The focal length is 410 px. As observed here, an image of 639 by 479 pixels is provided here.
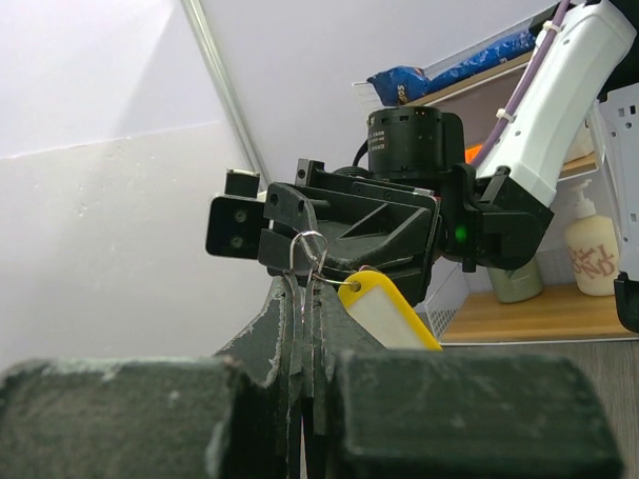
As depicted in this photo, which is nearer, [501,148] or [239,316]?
[501,148]

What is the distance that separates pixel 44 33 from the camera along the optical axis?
74.7cm

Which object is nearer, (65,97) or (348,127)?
(65,97)

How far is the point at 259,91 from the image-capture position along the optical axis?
100.1cm

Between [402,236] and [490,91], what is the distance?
21.46 inches

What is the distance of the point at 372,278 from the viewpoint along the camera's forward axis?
149 millimetres

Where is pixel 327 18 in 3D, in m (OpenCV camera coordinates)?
(0.017, -0.455, 0.845)

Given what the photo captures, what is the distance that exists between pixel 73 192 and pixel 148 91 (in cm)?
29.4

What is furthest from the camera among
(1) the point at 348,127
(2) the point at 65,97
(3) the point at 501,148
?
(1) the point at 348,127

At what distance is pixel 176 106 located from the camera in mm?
939

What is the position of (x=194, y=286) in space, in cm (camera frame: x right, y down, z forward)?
(-26.9, 10.2, 88.6)

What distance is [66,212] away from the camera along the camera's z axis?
2.372 feet

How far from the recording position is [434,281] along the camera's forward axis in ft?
2.648

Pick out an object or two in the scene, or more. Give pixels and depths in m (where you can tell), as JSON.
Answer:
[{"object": "yellow-headed key", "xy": [385, 307], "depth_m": 0.148}, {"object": "keyring", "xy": [308, 247]}]

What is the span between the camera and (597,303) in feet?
2.169

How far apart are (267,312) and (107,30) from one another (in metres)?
0.962

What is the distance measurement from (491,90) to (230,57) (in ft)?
2.174

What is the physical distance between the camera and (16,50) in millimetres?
706
